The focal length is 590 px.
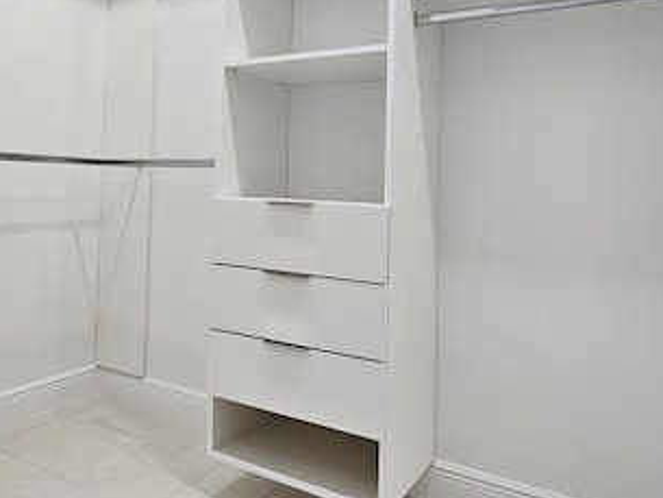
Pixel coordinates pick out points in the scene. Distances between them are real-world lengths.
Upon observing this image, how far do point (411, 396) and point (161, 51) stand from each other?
1.66 metres

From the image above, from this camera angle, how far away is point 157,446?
2215 millimetres

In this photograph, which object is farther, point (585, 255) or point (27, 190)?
point (27, 190)

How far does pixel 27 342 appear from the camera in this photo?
2.37m

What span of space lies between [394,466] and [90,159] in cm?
151

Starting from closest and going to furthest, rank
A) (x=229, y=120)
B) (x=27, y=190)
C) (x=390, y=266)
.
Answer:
(x=390, y=266), (x=229, y=120), (x=27, y=190)

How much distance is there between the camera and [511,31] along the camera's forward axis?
1.67m

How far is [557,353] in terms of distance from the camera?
1722 millimetres

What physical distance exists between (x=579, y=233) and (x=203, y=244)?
1.36 meters

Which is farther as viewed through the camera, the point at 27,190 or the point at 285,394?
the point at 27,190

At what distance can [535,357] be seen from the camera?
1.75m

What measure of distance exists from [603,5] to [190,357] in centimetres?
187

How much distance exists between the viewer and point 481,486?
1.84 meters

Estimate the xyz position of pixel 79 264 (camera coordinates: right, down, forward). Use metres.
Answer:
(-1.08, 0.05, 2.52)

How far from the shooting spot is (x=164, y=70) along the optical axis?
235 centimetres

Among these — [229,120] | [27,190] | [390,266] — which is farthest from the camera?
[27,190]

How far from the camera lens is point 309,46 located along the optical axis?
198cm

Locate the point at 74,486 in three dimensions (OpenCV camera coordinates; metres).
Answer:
(-0.80, 0.71, 1.92)

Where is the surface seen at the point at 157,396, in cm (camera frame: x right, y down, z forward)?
(-70, 57, 247)

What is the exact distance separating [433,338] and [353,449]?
424mm

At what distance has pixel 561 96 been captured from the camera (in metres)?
1.64

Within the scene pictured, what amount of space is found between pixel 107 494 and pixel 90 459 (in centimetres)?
25
